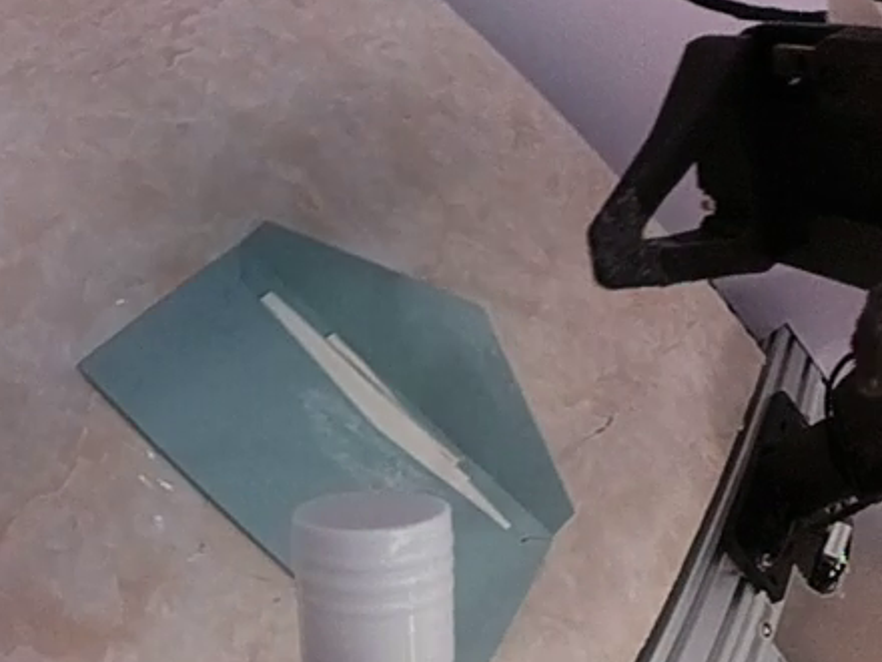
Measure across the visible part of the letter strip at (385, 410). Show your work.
Physical span ≈ 16.2 cm
Edges: (268, 293), (503, 528)
Apparent span = sqrt((503 - 268)^2 + (528 - 293)^2) = 332 px
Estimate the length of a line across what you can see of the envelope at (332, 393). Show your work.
Physical span ≈ 22.1 cm
Edges: (200, 271), (534, 580)
Apparent span = sqrt((534 - 200)^2 + (580 - 271)^2) = 455 px
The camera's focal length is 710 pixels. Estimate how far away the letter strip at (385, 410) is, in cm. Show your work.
Depth = focal length * physical span / apparent span = 710 * 16.2 / 332 = 34.6 cm
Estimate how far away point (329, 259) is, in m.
0.370
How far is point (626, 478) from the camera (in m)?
0.402
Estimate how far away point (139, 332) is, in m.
0.298
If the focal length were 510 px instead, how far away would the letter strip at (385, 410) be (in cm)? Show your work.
Depth = focal length * physical span / apparent span = 510 * 16.2 / 332 = 24.9 cm
